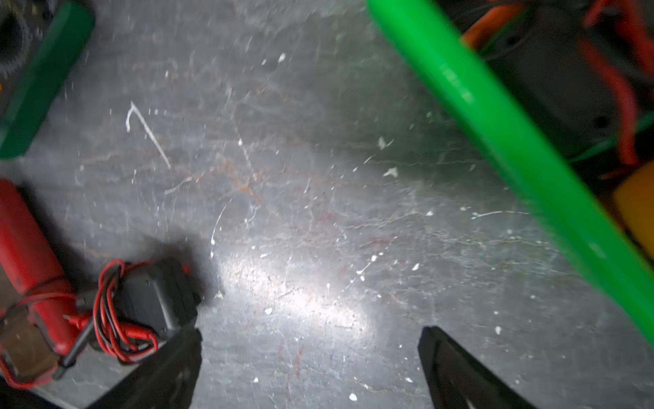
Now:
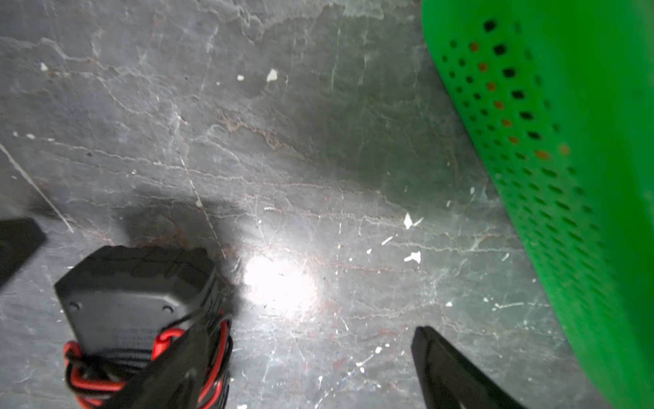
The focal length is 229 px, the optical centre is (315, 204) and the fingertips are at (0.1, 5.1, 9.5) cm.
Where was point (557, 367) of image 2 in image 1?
[561, 284]
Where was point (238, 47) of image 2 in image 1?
[262, 45]
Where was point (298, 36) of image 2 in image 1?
[295, 33]
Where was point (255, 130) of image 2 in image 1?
[273, 91]
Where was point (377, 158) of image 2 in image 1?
[352, 99]
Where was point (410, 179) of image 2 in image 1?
[379, 111]
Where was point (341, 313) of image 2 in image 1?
[339, 223]
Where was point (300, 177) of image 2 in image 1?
[302, 118]
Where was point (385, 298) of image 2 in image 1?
[373, 208]
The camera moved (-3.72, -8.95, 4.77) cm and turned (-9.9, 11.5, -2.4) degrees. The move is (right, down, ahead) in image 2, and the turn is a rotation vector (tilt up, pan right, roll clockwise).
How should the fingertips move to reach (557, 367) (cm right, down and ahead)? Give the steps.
In image 1: (561, 284)
Lens distortion: small
Without the rotation = (561, 284) rotated by (9.9, -11.5, 2.4) degrees = (469, 240)
Parallax in y = 240 - 367 = -127 px
Pixels from centre = 240 - 204 = 36 px
Depth = (focal length * move down - pixels from centre * move ahead) / parallax = (229 * (-8.95) - 36 * 4.77) / (-127) = (-2049.55 - 171.72) / (-127) = -2221.27 / (-127) = 17.5 cm
Right of the camera ~ 18.5 cm
Down from the camera ~ 11.6 cm
From the fingertips = (right, down, depth) - fingertips = (18.5, 11.6, 17.5) - (0.1, 5.1, 9.5) = (18.4, 6.5, 8.0) cm
Between the fingers? no
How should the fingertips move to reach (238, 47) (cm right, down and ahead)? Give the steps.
In image 1: (262, 45)
Lens distortion: small, but non-square pixels can throw off triangulation
Estimated depth ~ 11.1 cm
Right of the camera ~ -3.7 cm
Down from the camera ~ -7.1 cm
From the fingertips = (right, down, depth) - fingertips = (-3.7, -7.1, 11.1) - (0.1, 5.1, 9.5) = (-3.8, -12.2, 1.6) cm
Between the fingers? no
